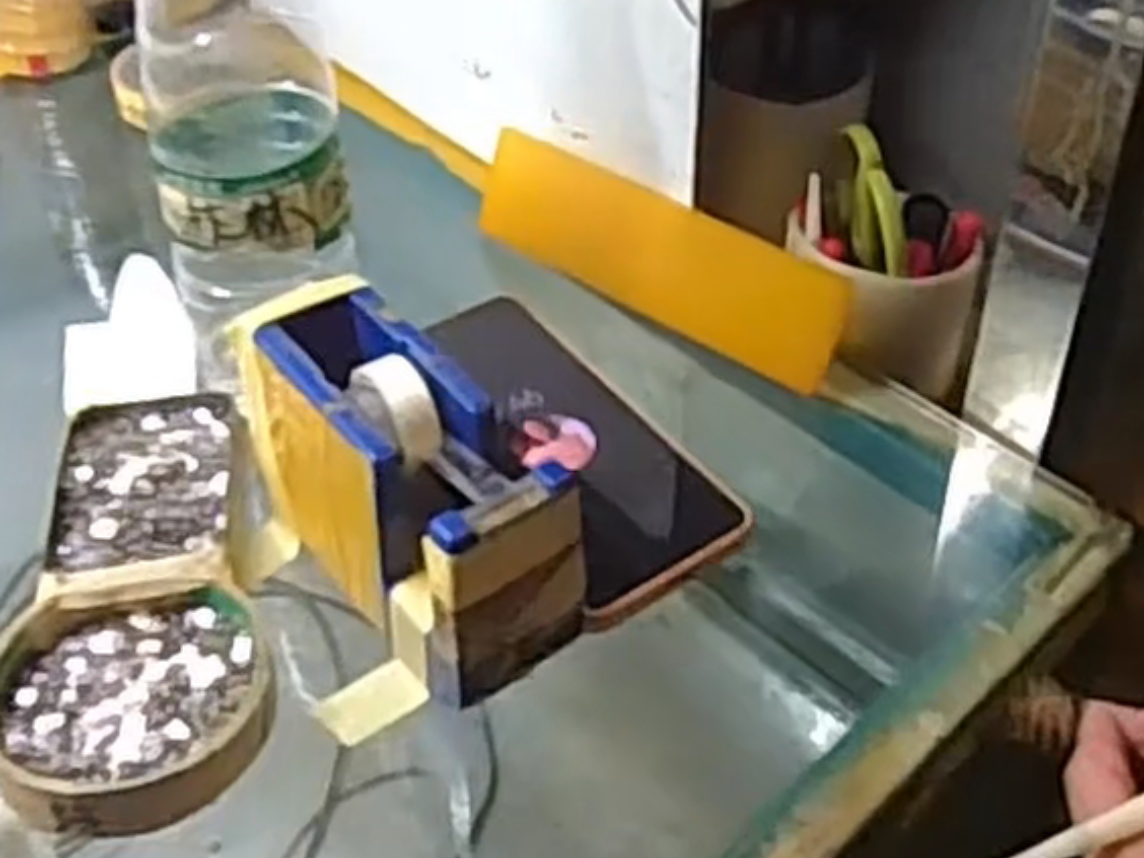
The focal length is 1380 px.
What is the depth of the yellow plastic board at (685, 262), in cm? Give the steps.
Endpoints: (487, 170), (840, 342)
Real span: about 16.8 cm
Span in the image = sqrt((840 - 487)^2 + (342 - 170)^2) = 393 px
Depth = focal length * real span / span in the image = 1380 * 16.8 / 393 = 59.0 cm
